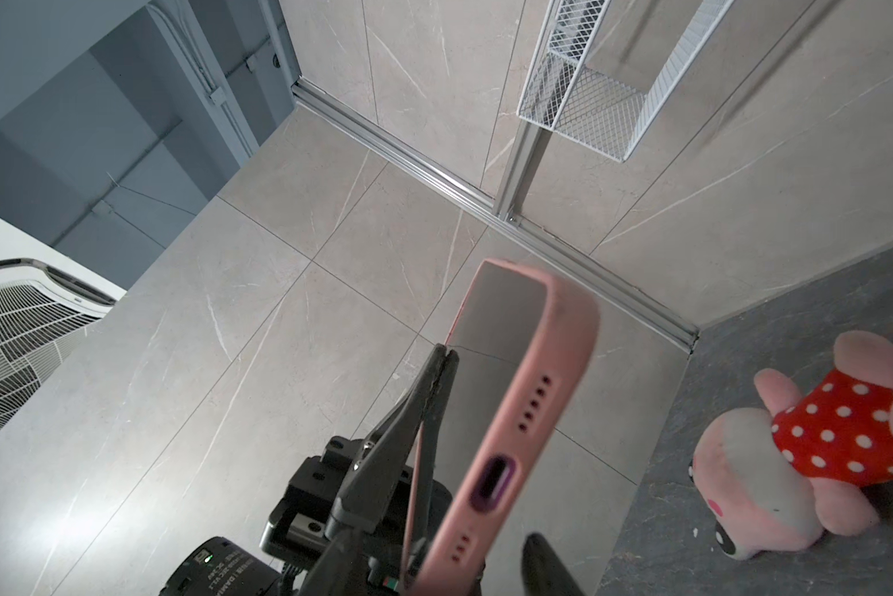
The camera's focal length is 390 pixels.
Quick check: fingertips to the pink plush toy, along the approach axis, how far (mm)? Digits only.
159
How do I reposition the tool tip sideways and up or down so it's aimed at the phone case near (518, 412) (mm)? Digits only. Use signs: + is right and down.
(+13, -45)
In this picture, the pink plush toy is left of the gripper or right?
right
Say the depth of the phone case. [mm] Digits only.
68
